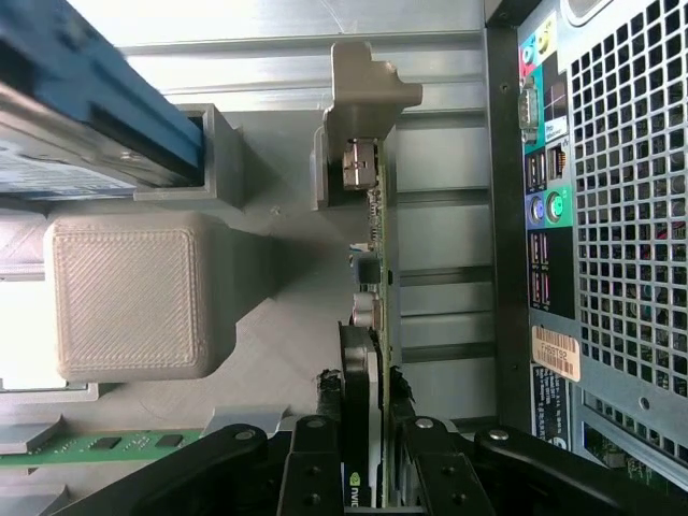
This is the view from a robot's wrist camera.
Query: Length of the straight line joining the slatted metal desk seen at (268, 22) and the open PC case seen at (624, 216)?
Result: About 18.4cm.
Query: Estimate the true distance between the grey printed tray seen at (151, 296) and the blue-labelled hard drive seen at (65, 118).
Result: About 4.9cm.
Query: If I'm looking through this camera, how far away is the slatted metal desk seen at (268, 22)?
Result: About 21.2cm.
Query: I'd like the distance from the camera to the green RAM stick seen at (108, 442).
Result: About 19.9cm.
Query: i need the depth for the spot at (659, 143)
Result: About 12.2cm.
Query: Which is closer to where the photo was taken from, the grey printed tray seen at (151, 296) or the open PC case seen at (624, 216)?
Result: The grey printed tray.
